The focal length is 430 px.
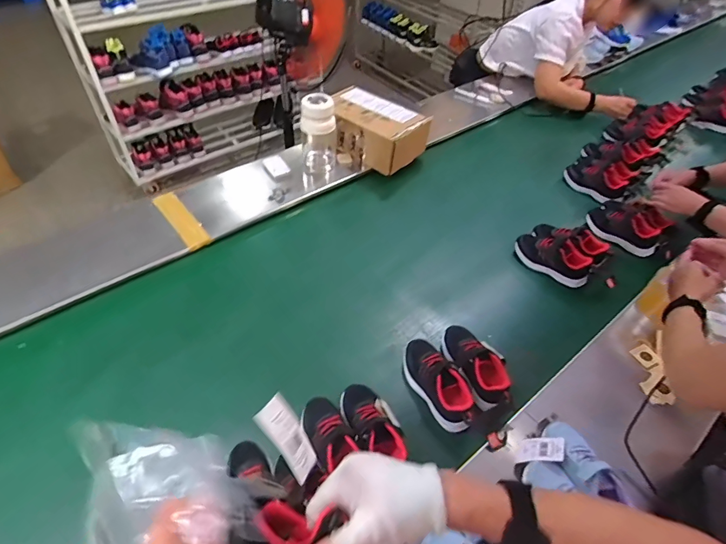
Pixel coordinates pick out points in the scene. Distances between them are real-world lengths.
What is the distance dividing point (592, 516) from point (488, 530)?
91 millimetres

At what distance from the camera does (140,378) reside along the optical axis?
1055 millimetres

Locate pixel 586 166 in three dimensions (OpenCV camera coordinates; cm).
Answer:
(69.9, -32.9, 134.7)

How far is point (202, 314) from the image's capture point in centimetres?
115.5

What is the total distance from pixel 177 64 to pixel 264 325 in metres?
1.367

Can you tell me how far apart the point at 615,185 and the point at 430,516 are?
1283 mm

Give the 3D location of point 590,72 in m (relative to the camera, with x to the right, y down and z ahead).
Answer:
(1.261, -1.105, 2.389)

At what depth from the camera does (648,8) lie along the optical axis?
194.9 centimetres

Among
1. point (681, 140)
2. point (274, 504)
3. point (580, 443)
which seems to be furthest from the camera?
point (681, 140)

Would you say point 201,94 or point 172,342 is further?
point 201,94

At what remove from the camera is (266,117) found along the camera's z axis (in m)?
2.430

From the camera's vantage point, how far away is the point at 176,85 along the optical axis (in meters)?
1.970

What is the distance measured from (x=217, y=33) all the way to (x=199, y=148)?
0.543m

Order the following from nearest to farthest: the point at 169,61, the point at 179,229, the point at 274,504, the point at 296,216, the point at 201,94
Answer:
the point at 274,504, the point at 179,229, the point at 296,216, the point at 169,61, the point at 201,94

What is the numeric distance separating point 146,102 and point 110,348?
1.362 meters

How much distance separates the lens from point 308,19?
1613 mm

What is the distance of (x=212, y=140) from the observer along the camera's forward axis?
224.4 cm

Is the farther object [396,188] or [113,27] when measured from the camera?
[113,27]

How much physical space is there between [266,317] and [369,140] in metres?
0.602

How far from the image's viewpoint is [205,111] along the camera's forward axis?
84.45 inches

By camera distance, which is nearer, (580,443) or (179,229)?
(580,443)

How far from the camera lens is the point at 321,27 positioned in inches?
91.42

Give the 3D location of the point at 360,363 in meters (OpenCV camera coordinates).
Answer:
(-0.009, 0.272, 1.281)
